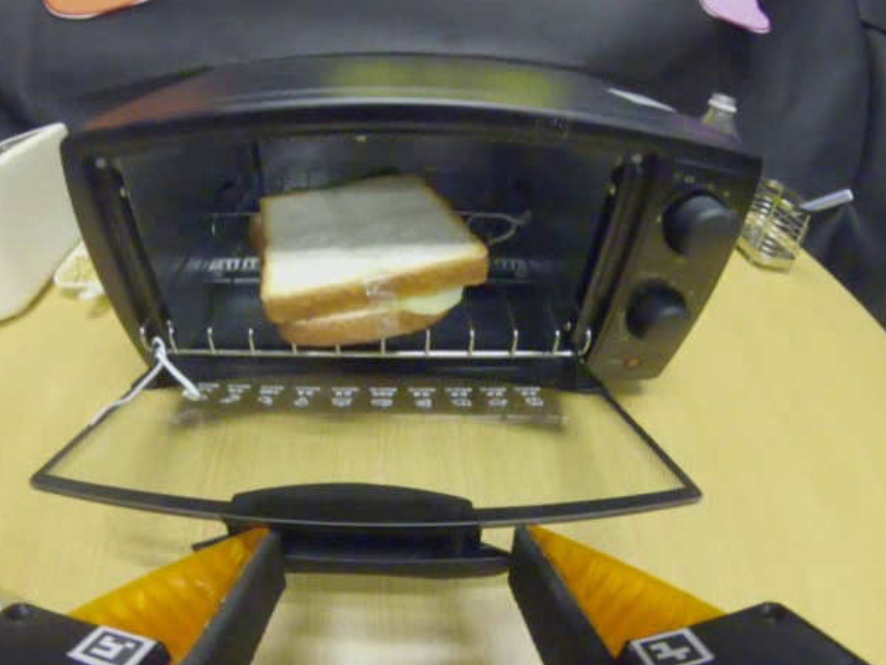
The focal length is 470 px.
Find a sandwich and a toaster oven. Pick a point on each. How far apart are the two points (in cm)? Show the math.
Sandwich: at (373, 256), depth ≈ 21.4 cm
Toaster oven: at (602, 190), depth ≈ 20.3 cm
Gap in the image plane ≈ 11.7 cm
Depth gap = 21.4 - 20.3 = 1.1 cm
Distance = √(gap in the image plane² + depth gap²) = √(11.7² + 1.1²) = 11.8 cm
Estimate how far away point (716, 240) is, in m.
0.193
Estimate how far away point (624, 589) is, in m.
0.096
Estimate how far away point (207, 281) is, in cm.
28.8
